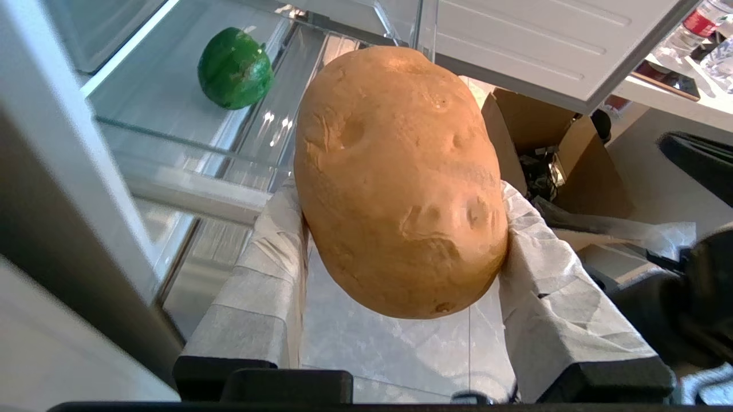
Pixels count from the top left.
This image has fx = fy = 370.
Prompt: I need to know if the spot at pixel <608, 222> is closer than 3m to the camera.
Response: yes

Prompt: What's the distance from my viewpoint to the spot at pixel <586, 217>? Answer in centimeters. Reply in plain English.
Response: The distance between the lens and the spot at pixel <586, 217> is 123.7cm.

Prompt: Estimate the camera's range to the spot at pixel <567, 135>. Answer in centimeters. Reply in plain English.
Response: The estimated depth of the spot at pixel <567, 135> from the camera is 141.3cm.

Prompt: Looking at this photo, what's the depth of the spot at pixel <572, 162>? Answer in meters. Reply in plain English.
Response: From the lens, the spot at pixel <572, 162> is about 1.371m away.

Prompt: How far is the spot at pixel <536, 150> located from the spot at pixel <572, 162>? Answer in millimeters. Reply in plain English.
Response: The estimated distance from the spot at pixel <572, 162> to the spot at pixel <536, 150> is 139mm.

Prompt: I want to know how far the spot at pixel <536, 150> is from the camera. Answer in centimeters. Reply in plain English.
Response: The z-distance from the camera to the spot at pixel <536, 150> is 145.4cm.

